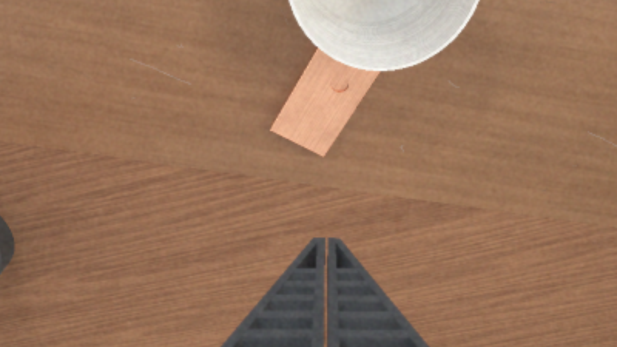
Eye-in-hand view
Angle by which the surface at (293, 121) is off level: 0 degrees
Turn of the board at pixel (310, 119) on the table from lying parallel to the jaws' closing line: 60 degrees
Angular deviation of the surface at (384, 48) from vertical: 3 degrees
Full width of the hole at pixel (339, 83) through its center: 13 mm
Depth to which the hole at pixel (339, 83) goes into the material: 3 mm
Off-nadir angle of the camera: 31 degrees
